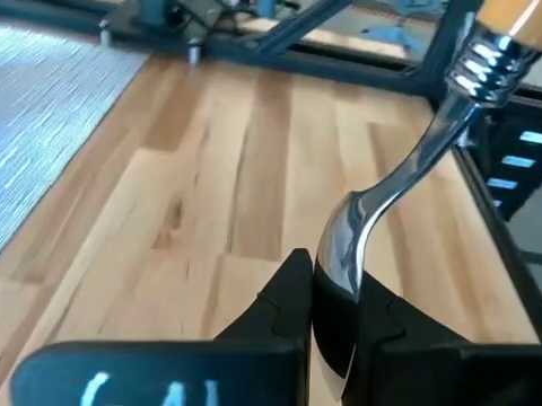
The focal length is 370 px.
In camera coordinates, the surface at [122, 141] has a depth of 33.1 cm.
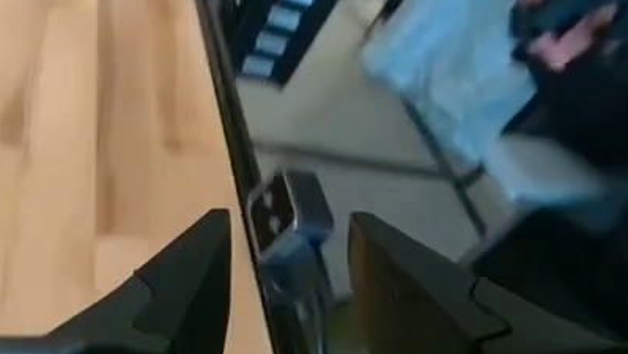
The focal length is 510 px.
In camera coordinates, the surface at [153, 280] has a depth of 7.0 cm.
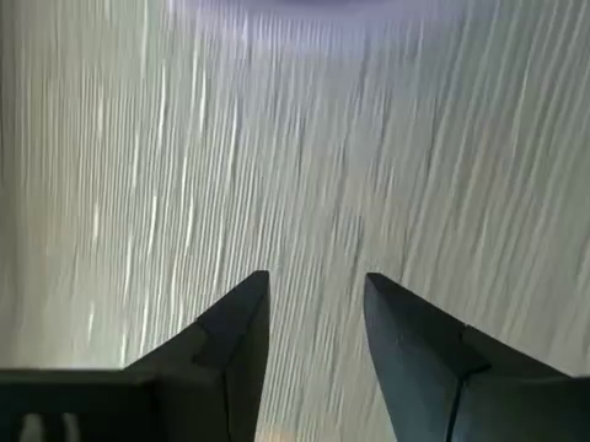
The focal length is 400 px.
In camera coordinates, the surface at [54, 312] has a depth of 19.7 cm.
